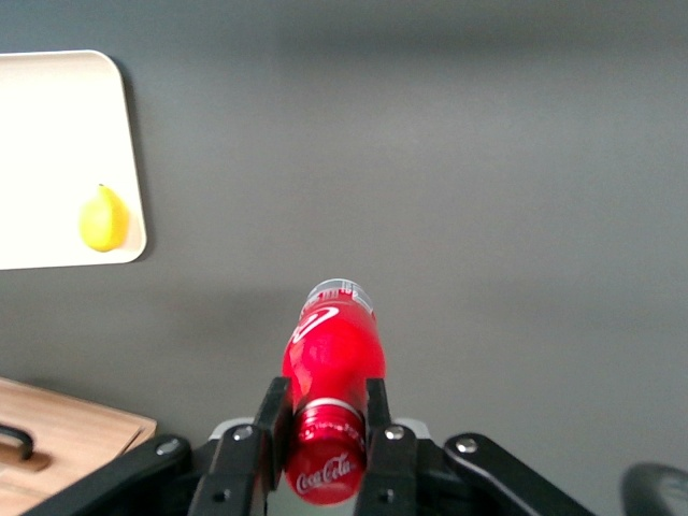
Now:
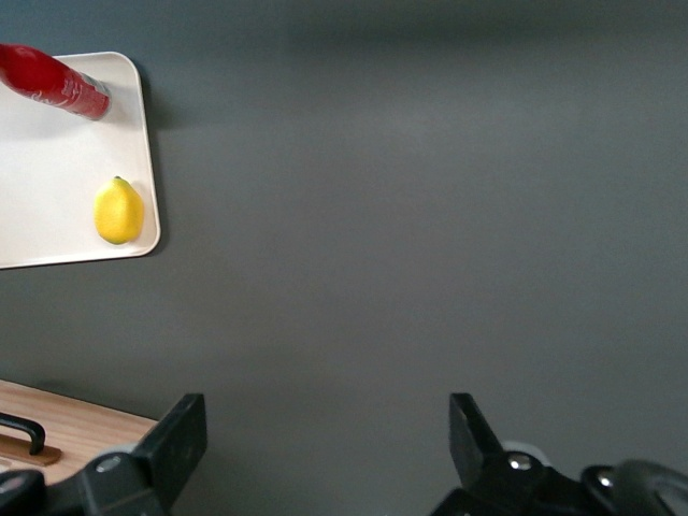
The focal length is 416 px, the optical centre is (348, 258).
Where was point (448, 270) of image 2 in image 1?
[436, 284]
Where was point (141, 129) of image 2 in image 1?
[124, 131]
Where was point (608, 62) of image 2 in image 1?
[616, 75]
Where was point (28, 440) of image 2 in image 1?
[17, 446]
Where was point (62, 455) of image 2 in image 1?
[52, 460]
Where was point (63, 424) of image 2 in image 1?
[54, 425]
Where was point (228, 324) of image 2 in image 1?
[215, 330]
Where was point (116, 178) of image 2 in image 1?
[100, 186]
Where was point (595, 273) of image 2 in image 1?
[583, 291]
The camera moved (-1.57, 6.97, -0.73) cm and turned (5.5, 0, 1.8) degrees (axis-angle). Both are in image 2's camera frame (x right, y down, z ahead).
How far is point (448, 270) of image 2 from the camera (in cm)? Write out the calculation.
In image 1: (436, 284)
Lens distortion: small
Corrected for the turn = (436, 284) rotated by (-5.5, 0, -1.8) degrees = (438, 322)
Disparity in y = 322 - 270 = 52 px
Pixels from centre = 322 - 258 = 64 px
Depth = (focal length × move down - pixels from centre × move ahead) / disparity = (416 × 6.97 - 64 × (-0.73)) / 52 = (2899.52 - (-46.72)) / 52 = 2946.24 / 52 = 56.7 cm
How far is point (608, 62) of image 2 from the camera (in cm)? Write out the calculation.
In image 1: (616, 75)
Lens distortion: small
Corrected for the turn = (616, 75) rotated by (-5.5, 0, -1.8) degrees = (601, 113)
Disparity in y = 113 - 62 = 51 px
Pixels from centre = 113 - 258 = -145 px
Depth = (focal length × move down - pixels from centre × move ahead) / disparity = (416 × 6.97 - (-145) × (-0.73)) / 51 = (2899.52 - 105.85) / 51 = 2793.67 / 51 = 54.8 cm
